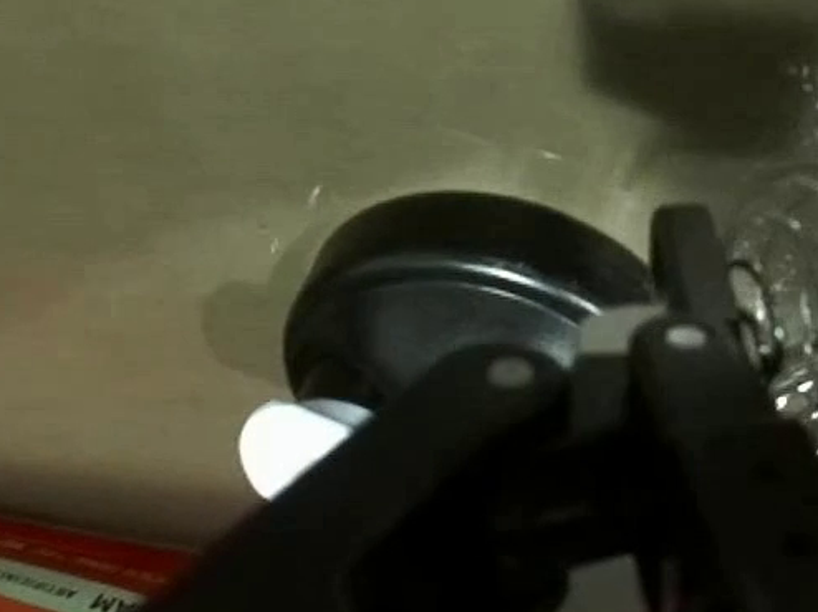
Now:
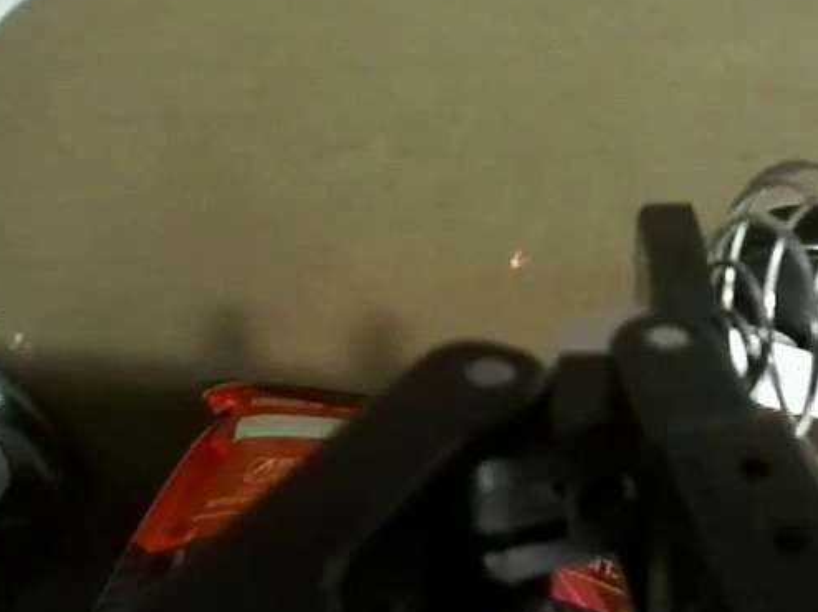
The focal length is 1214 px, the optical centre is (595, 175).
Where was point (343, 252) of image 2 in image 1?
out of view
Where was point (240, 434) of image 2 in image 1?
out of view
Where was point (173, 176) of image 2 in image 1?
out of view
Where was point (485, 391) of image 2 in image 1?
on the gripper
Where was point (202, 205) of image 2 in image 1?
out of view
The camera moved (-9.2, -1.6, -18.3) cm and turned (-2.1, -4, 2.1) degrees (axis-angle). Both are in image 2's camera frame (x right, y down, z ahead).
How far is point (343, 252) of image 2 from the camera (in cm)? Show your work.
Same point in image 1: out of view, so can't triangulate
Depth ≈ 52.5 cm
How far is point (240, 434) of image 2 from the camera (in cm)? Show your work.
Same point in image 1: out of view, so can't triangulate
Depth ≈ 57.7 cm
